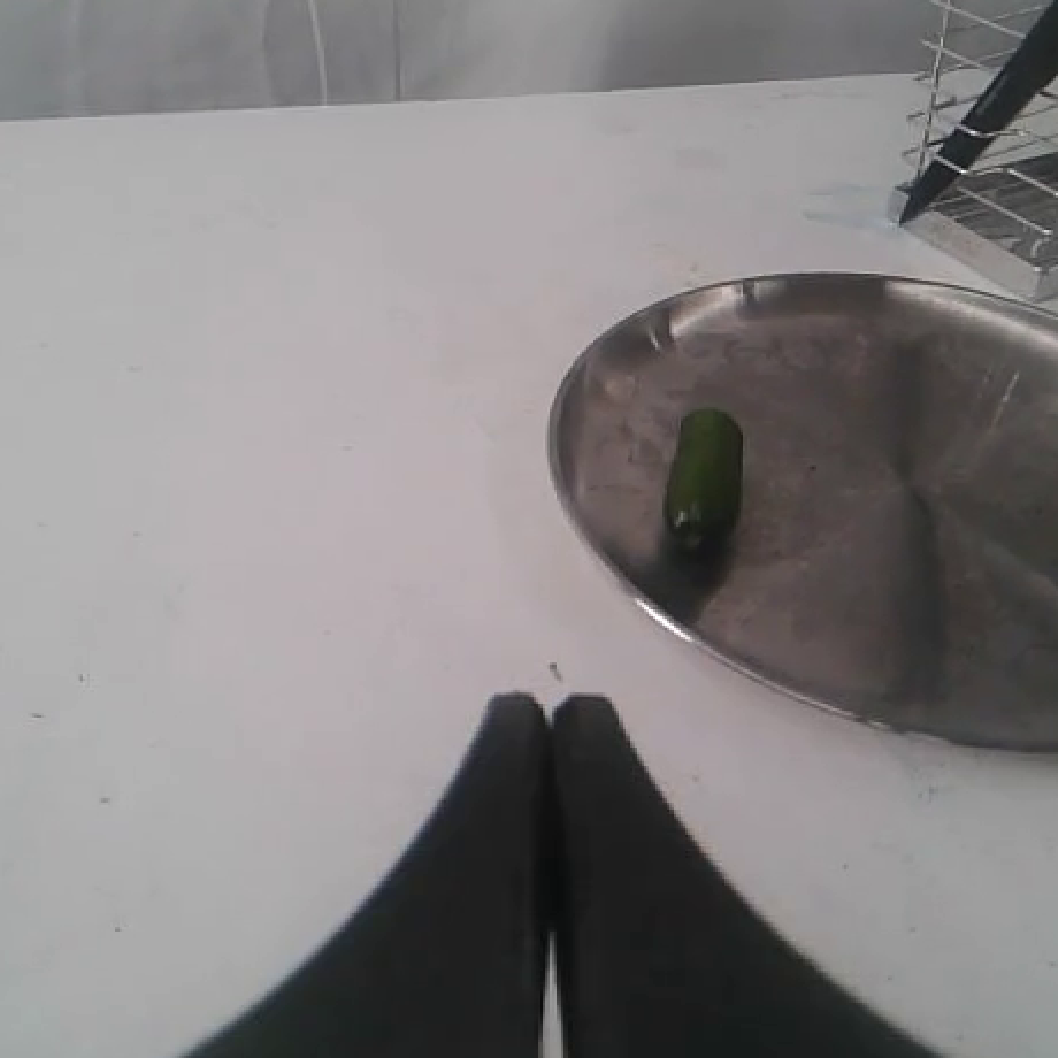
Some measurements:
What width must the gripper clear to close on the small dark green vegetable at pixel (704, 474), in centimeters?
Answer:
2.3 cm
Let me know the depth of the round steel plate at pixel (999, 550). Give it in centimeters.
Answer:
37.0 cm
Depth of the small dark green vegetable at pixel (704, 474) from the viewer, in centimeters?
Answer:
36.5 cm
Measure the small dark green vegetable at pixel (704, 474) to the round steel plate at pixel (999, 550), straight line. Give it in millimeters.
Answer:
99 mm
